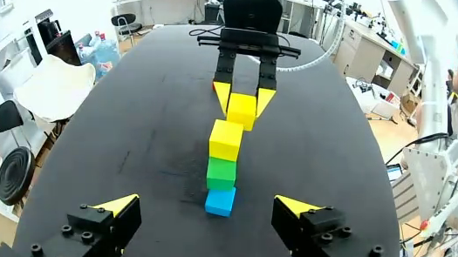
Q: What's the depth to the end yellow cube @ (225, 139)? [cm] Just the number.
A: 18.2
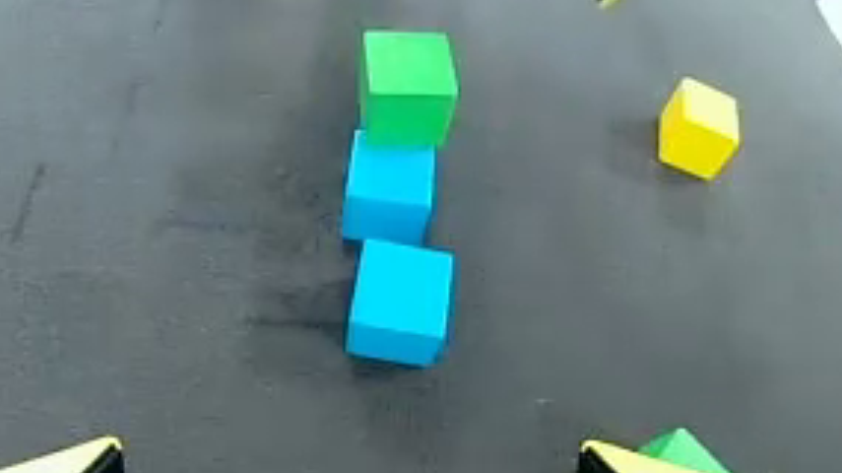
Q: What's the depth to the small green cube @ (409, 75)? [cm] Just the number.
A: 20.7
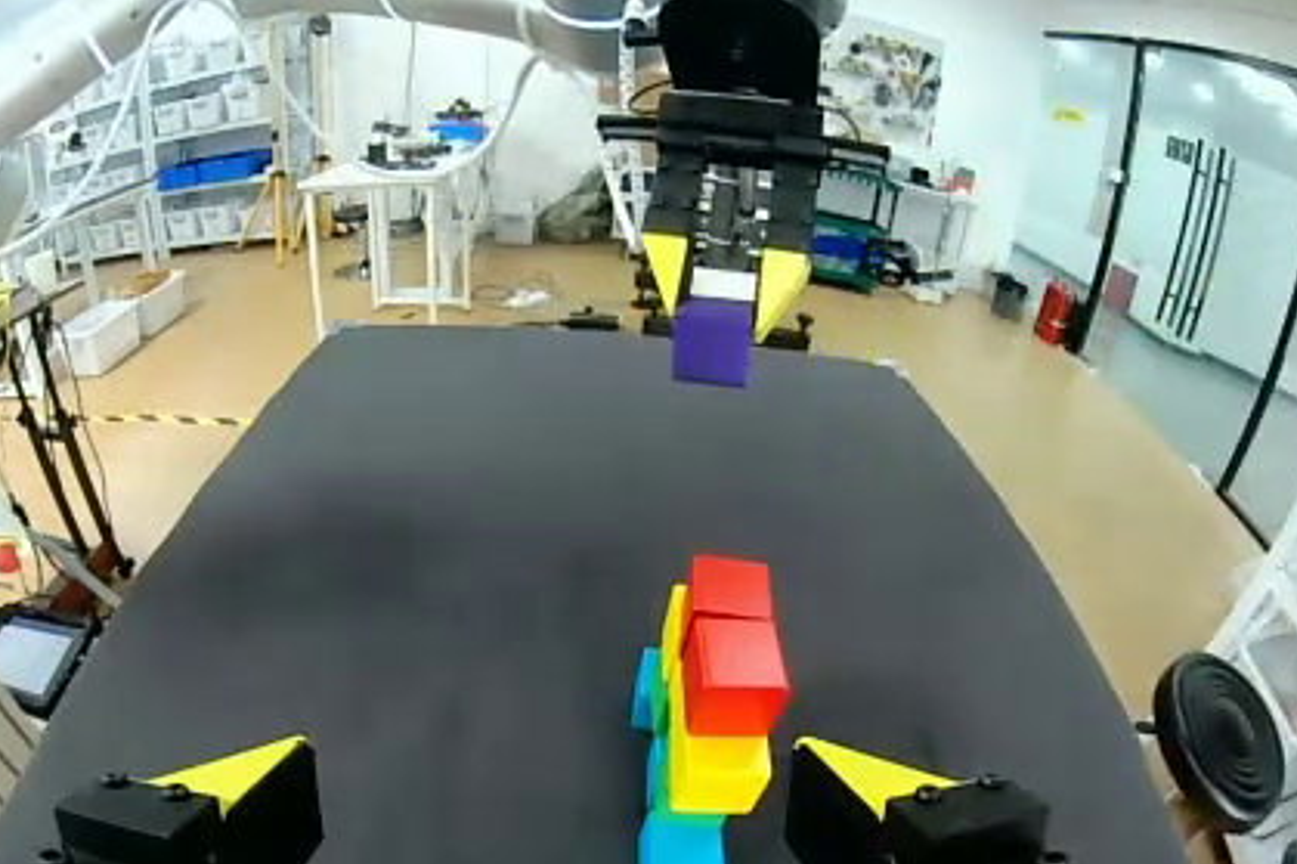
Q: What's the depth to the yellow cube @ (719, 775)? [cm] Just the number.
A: 20.8
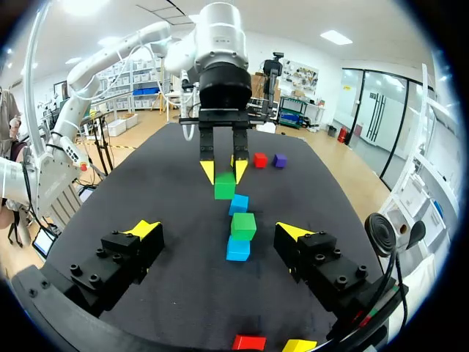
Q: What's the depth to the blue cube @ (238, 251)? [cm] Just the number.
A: 19.3
